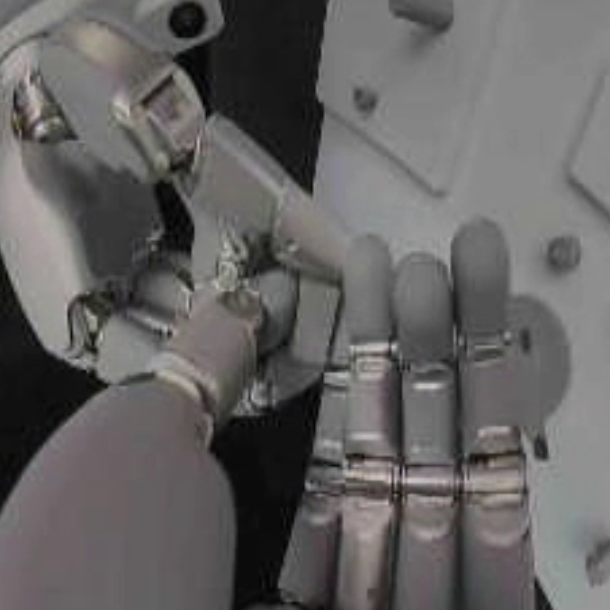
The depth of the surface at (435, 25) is 0.188 m.
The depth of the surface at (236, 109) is 0.513 m.
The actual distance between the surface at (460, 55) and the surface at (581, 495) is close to 0.212 m.
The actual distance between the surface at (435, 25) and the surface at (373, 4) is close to 0.069 m.
